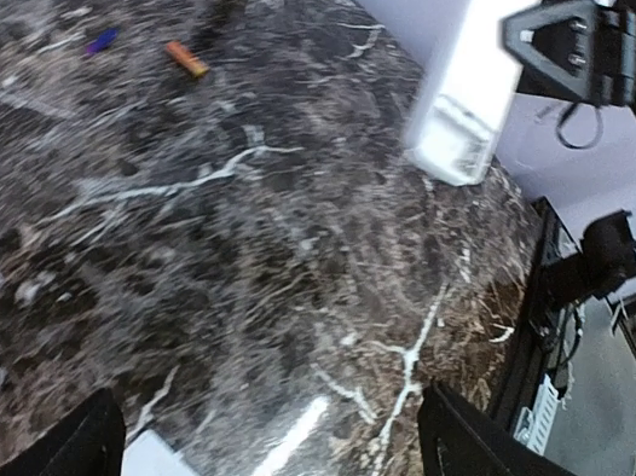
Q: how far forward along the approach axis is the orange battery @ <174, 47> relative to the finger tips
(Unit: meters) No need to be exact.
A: 0.31
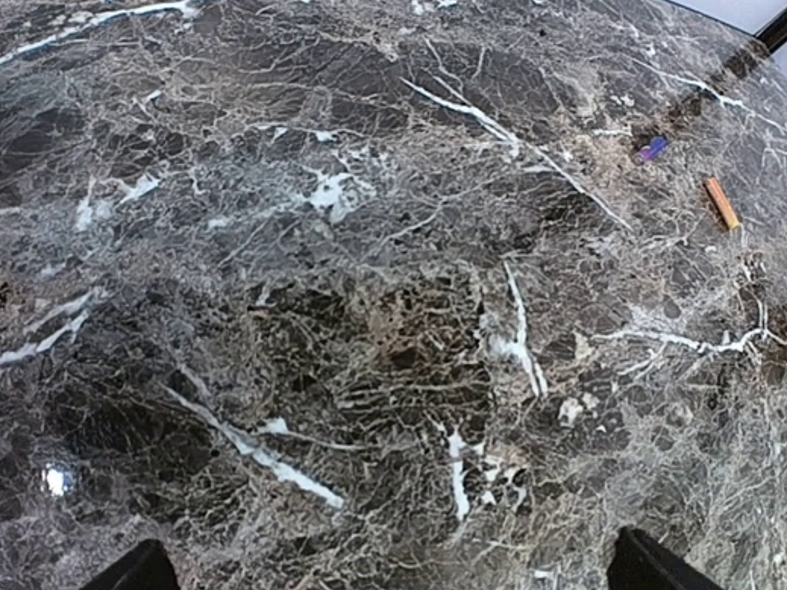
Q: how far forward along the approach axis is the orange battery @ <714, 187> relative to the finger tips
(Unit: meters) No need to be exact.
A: 0.29
